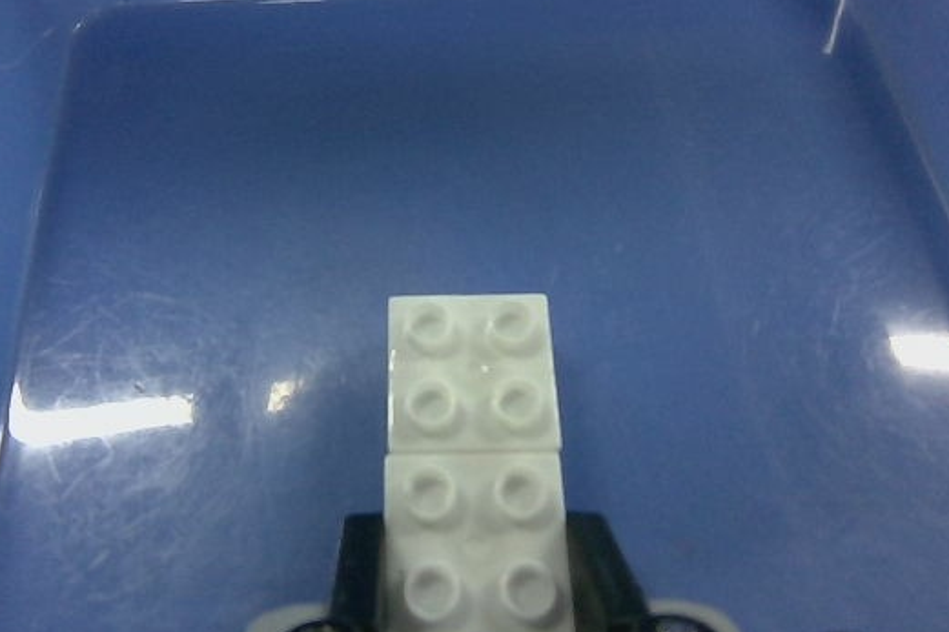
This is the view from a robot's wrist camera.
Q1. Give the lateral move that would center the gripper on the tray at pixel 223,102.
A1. Best guess: 6.1 centimetres left.

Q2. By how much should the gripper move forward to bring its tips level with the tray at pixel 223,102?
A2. Around 6.6 centimetres forward.

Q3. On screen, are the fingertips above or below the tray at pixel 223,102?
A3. In the picture, the fingertips are below the tray at pixel 223,102.

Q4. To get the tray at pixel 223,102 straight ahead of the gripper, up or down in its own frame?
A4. Move up.

